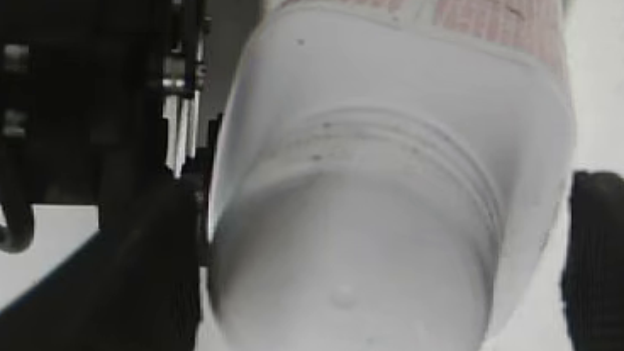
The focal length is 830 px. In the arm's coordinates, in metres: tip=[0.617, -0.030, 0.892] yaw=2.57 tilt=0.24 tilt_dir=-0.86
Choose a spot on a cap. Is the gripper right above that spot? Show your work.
Cap: pixel (350, 307)
Going straight down, the gripper lands at: (384, 236)
Gap right in the picture ≈ -0.001 m
Gap up in the picture ≈ -0.002 m
Picture right, in the arm's axes = (cos(yaw), sin(yaw)) = (cos(2.57), sin(2.57)) = (-0.841, 0.541)
Picture up, in the arm's axes = (-sin(yaw), cos(yaw)) = (-0.541, -0.841)
Move = gap right * picture right + gap up * picture up = -0.001 * (-0.841, 0.541) + (-0.002) * (-0.541, -0.841) = (0.002, 0.001) m
Target = tip + move = (0.617, -0.030) + (0.002, 0.001) = (0.619, -0.029) m
Distance to move = sqrt(0.002^2 + 0.001^2) = 0.002 m
Lined up (within 0.02 m)? 0.002 < 0.02, so yes
